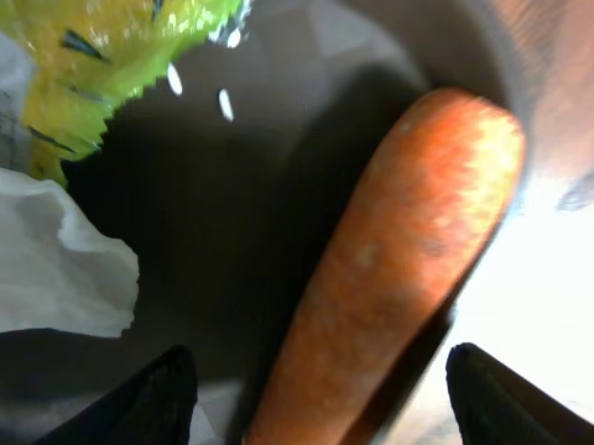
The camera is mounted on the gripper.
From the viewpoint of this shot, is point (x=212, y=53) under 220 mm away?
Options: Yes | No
Yes
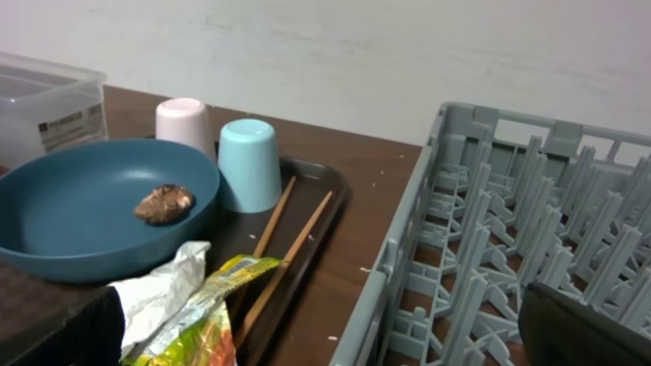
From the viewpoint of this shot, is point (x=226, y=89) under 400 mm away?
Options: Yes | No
No
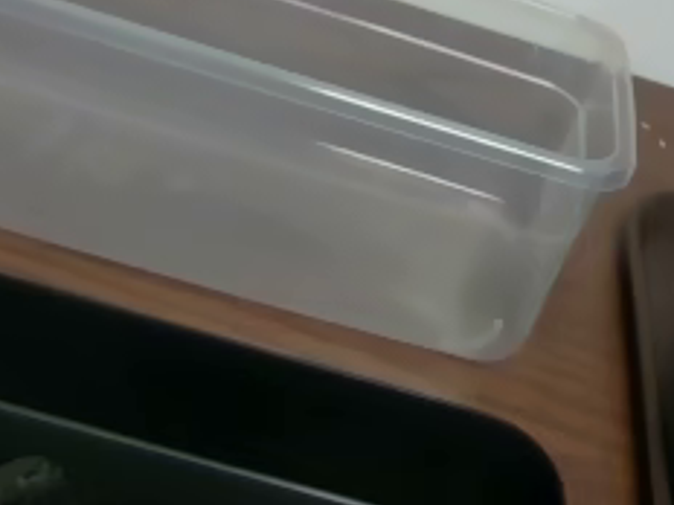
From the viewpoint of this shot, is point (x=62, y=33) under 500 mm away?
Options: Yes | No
Yes
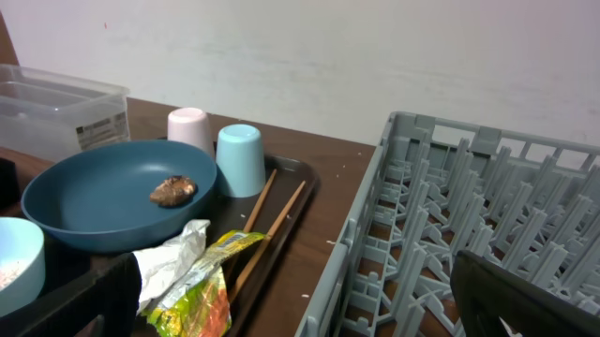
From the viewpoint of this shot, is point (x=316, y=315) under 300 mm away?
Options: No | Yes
Yes
